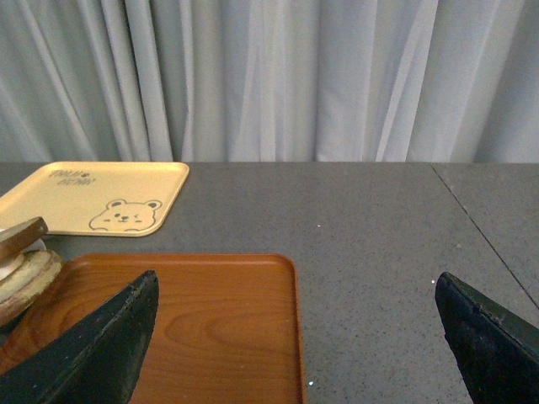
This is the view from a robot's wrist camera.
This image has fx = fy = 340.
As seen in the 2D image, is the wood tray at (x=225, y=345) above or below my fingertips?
Below.
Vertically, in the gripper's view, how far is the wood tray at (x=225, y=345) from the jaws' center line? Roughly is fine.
Down 0.23m.
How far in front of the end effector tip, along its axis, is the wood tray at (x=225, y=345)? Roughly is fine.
0.15m.
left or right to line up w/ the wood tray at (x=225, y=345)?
Left.
